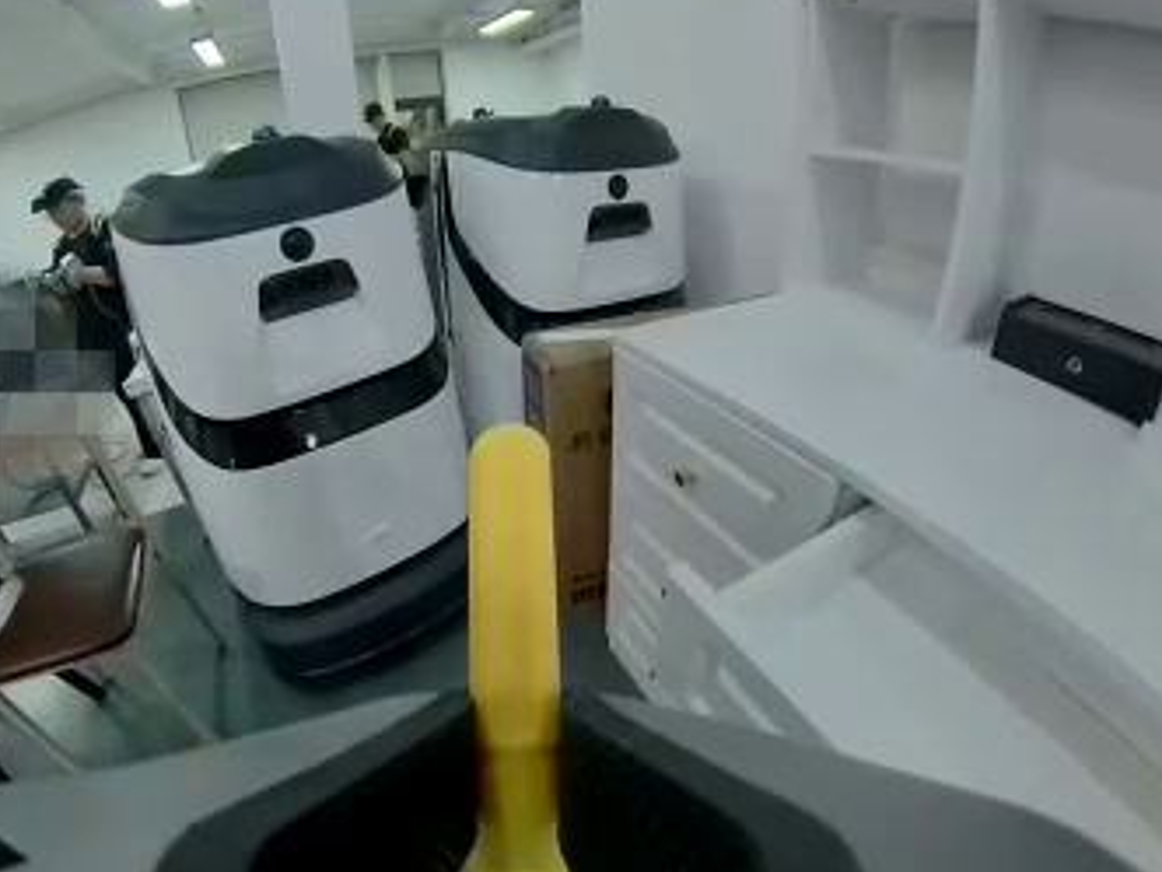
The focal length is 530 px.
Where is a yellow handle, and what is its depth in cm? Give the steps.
Position in the image: (509, 467)
Opposite edges: (469, 660), (557, 657)
Apparent size = √((557 − 469)² + (660 − 657)²) = 88 px
Actual size ≈ 1.9 cm
Depth = focal length × actual size / apparent size = 530 × 1.9 / 88 = 11.4 cm
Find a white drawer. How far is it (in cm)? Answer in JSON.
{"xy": [750, 488], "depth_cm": 54.7}
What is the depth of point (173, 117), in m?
3.865
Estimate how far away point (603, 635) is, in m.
1.143
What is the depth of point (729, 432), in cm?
55.5
